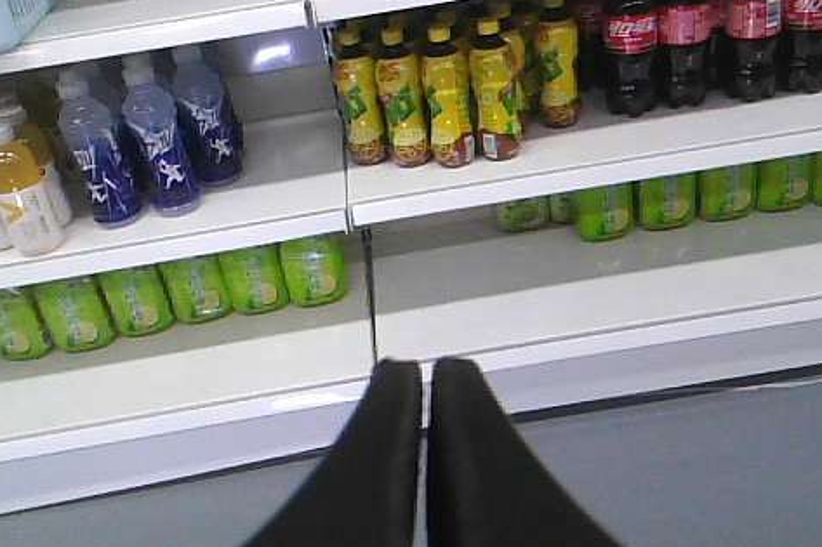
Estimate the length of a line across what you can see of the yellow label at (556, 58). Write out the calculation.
Actual size: about 12.4 cm
Edges: (556, 23), (556, 105)
Apparent size = 105 - 23 = 82 px
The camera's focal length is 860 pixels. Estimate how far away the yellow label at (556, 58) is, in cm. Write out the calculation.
Depth = focal length * actual size / apparent size = 860 * 12.4 / 82 = 130.0 cm
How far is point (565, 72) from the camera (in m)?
1.29
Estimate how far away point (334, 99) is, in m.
1.51
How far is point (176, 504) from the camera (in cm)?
131.2
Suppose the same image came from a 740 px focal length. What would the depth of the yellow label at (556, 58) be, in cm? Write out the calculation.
Depth = focal length * actual size / apparent size = 740 * 12.4 / 82 = 111.9 cm
